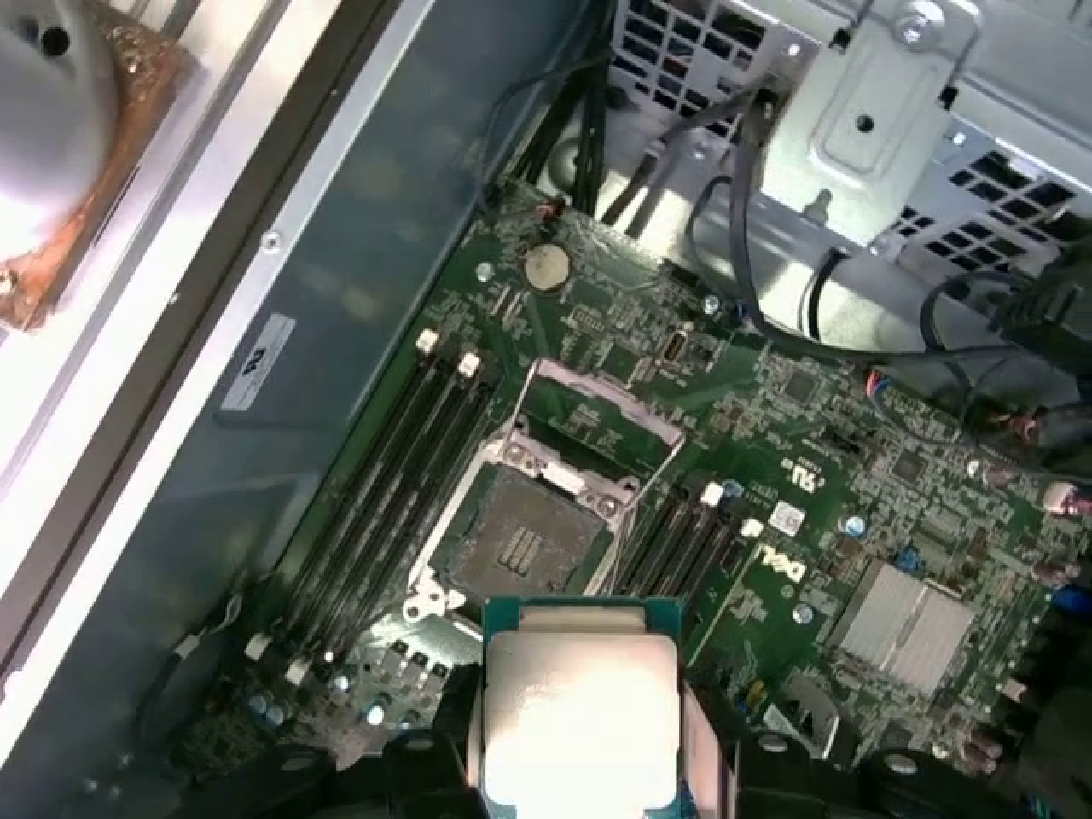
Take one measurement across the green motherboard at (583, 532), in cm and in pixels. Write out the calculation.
Real size ≈ 29.9 cm
Opposite edges: (362, 412), (963, 738)
Size in the image = √((963 − 362)² + (738 − 412)²) = 684 px
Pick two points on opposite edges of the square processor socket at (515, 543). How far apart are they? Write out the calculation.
Real size ≈ 4.7 cm
Opposite edges: (475, 522), (572, 572)
Size in the image = √((572 − 475)² + (572 − 522)²) = 109 px
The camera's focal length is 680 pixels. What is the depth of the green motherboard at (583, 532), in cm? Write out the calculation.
Depth = focal length × real size ÷ size in the image = 680 × 29.9 ÷ 684 = 29.7 cm
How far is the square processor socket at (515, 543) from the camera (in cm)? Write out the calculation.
Depth = focal length × real size ÷ size in the image = 680 × 4.7 ÷ 109 = 29.3 cm
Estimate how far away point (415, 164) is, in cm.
21.7
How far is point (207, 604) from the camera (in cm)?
25.7
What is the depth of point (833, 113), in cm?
21.8
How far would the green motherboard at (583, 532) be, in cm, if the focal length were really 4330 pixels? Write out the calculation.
Depth = focal length × real size ÷ size in the image = 4330 × 29.9 ÷ 684 = 189.3 cm
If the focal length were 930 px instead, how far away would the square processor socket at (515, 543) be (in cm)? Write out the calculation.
Depth = focal length × real size ÷ size in the image = 930 × 4.7 ÷ 109 = 40.1 cm
